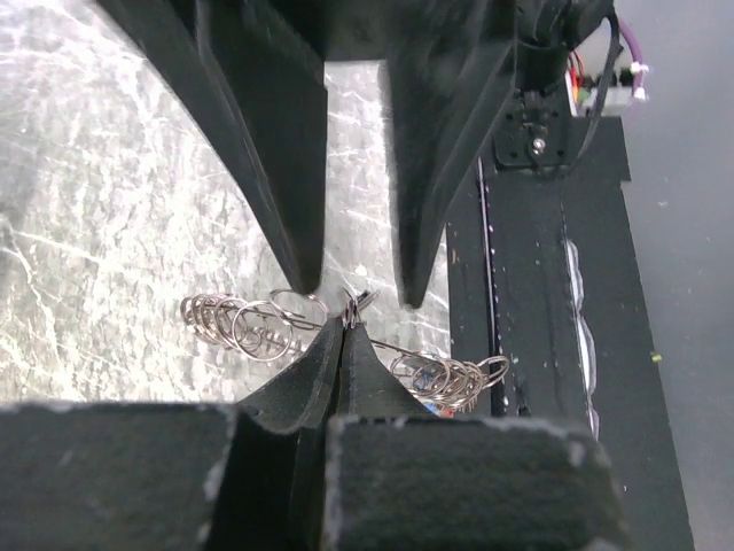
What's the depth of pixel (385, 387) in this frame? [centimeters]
The camera is 9.1 centimeters from pixel (385, 387).

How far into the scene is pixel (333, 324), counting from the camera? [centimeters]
Somewhere near 14.1 centimeters.

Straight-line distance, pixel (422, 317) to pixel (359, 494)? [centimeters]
The distance is about 34.0 centimeters.

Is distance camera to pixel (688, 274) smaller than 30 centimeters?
no

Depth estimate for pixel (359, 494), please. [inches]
Its depth is about 1.2 inches.

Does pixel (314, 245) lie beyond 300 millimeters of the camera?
no

